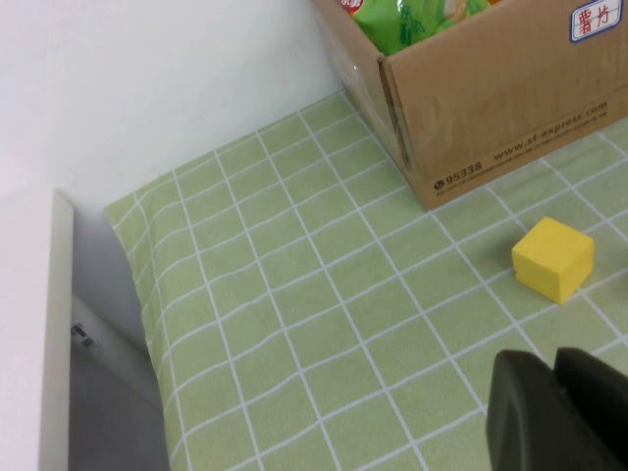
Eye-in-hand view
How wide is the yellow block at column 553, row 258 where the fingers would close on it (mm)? 51 millimetres
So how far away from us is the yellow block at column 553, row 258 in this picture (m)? 0.383 metres
